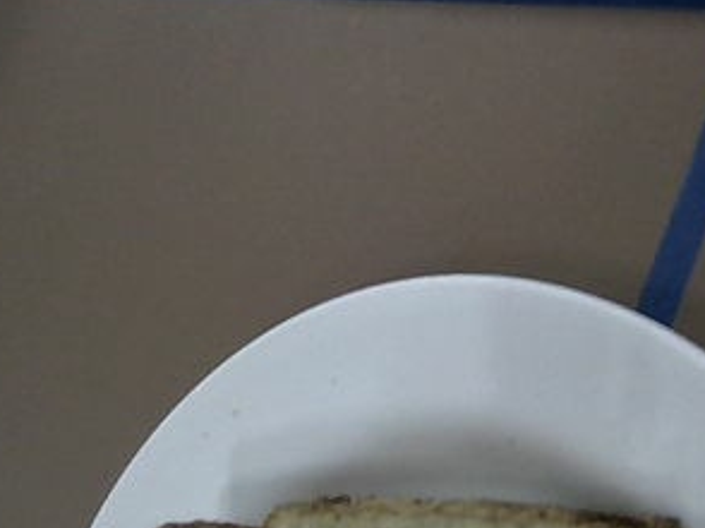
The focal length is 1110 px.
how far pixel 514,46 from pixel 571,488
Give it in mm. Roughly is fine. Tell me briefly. Estimated: 136 millimetres.
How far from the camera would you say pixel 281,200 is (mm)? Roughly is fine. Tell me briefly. Depth: 351 millimetres.
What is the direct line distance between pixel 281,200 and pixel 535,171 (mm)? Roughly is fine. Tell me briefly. Close to 90 millimetres.
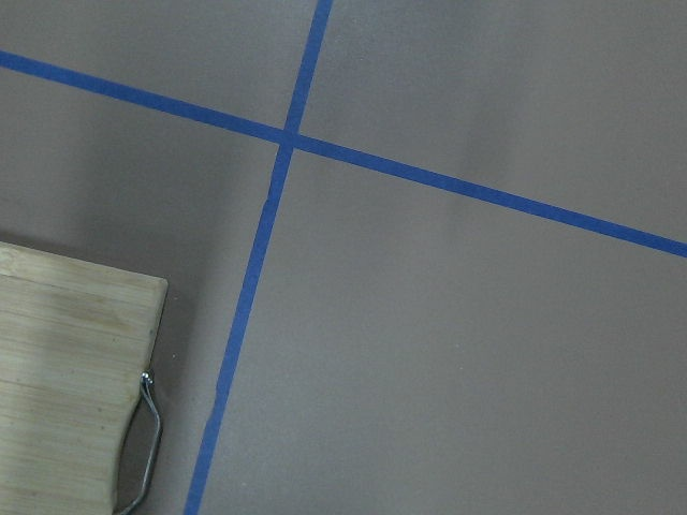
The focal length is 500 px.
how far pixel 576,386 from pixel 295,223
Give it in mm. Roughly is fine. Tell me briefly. Estimated: 243 millimetres.
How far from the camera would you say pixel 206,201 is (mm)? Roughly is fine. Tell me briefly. Depth: 342 millimetres.
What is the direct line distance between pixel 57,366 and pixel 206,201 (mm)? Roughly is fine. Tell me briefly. Close to 144 millimetres.
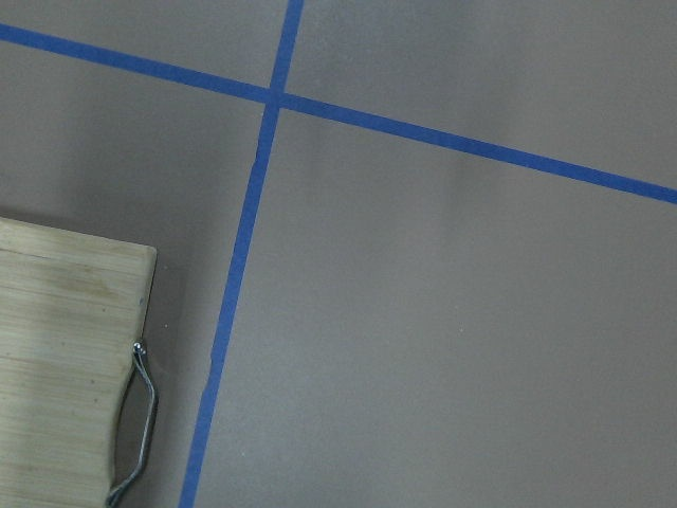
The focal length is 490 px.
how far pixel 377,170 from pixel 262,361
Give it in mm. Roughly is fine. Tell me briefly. Estimated: 154 millimetres.
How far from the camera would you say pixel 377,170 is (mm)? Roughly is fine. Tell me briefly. Depth: 339 millimetres.
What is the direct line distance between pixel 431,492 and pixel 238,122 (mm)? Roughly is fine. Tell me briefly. Close to 295 millimetres.
